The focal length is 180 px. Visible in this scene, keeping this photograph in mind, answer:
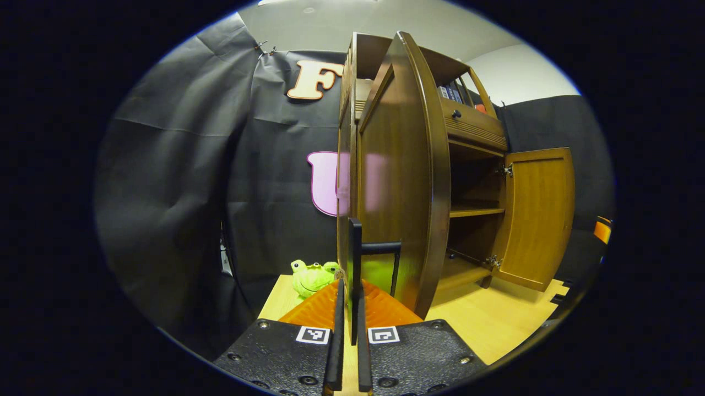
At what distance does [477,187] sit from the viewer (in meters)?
0.563

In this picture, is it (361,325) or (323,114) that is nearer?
(361,325)

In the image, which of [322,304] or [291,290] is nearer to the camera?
[322,304]

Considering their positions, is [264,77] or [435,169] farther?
[264,77]

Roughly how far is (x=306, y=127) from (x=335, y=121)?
140 mm

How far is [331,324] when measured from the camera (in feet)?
0.234

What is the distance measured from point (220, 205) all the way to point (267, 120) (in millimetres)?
437

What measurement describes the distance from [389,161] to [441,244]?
0.127 metres

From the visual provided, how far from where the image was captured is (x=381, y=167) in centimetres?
23.3

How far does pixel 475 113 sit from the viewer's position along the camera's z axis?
0.367 metres

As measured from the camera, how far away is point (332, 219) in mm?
774

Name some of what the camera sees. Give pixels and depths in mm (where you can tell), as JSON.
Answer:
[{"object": "green frog toy", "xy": [313, 276], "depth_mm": 411}, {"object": "cabinet", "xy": [473, 132], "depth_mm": 362}, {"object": "wooden floor", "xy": [495, 319]}]

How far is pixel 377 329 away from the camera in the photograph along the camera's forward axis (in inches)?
2.48

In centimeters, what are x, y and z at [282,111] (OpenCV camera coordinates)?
(-30.9, -45.1, 65.1)

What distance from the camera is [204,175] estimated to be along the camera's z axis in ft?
1.177

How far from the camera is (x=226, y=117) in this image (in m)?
0.394

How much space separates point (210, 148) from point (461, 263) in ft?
3.246

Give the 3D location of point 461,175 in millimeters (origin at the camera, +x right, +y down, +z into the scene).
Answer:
(480, -121, 660)
